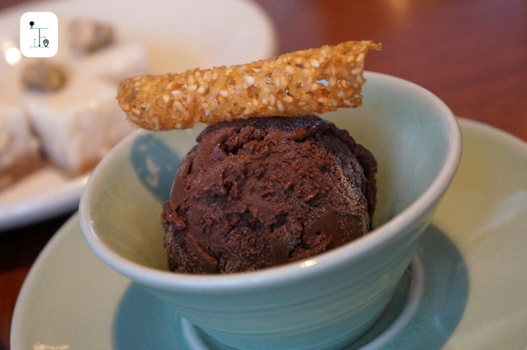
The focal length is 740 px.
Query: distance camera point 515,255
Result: 197 millimetres
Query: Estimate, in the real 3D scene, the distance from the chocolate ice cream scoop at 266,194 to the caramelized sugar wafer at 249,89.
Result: 28 millimetres
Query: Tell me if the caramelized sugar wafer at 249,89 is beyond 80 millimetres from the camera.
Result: yes
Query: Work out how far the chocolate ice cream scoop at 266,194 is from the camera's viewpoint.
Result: 195 millimetres
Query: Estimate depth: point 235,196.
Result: 195 millimetres
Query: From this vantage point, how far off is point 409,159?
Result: 211 millimetres
